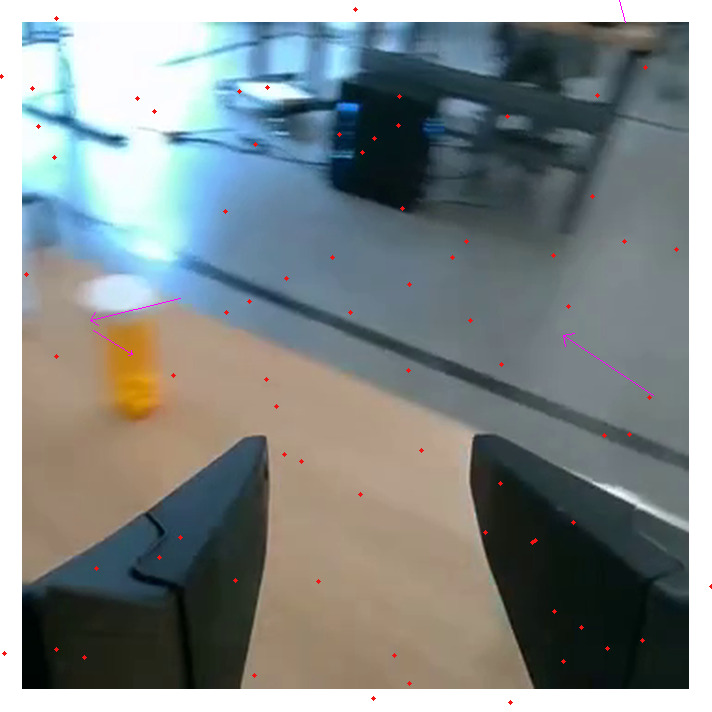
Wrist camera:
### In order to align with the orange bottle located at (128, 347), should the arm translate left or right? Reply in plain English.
Left for the orange bottle located at (128, 347).

